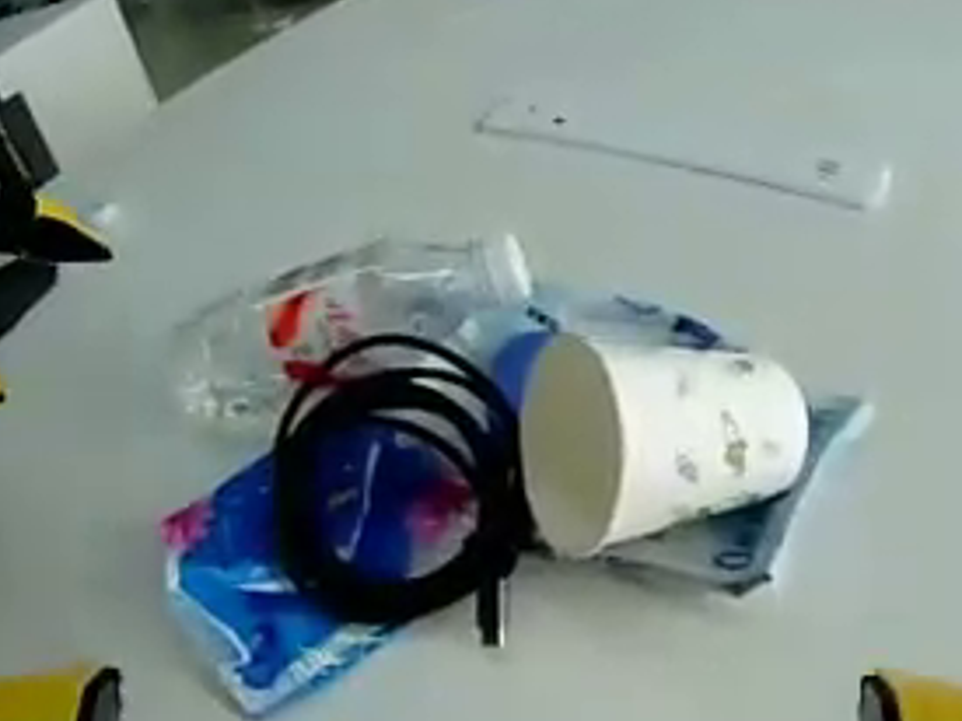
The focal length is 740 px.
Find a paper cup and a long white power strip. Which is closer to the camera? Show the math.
Paper cup: at (641, 435), depth ~ 20.2 cm
Long white power strip: at (736, 148), depth ~ 45.2 cm
Depths: 20.2 < 45.2
Closer to the camera: paper cup
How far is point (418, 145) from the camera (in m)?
0.534
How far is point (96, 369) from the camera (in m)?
0.417
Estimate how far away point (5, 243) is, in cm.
30.0
